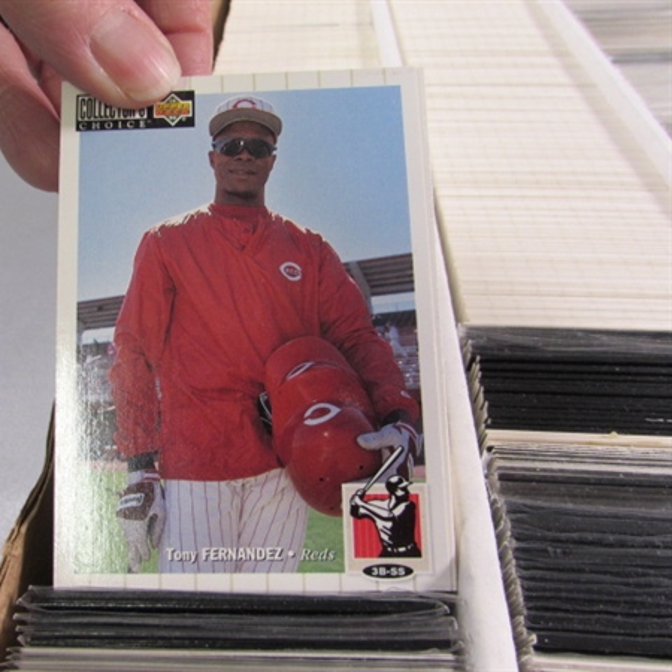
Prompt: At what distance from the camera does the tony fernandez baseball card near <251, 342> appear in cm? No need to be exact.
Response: 21

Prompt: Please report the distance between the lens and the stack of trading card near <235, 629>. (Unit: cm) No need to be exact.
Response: 20

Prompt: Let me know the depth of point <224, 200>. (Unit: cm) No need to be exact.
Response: 22

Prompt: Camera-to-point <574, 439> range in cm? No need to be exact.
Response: 22

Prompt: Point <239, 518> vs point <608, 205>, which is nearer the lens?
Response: point <239, 518>

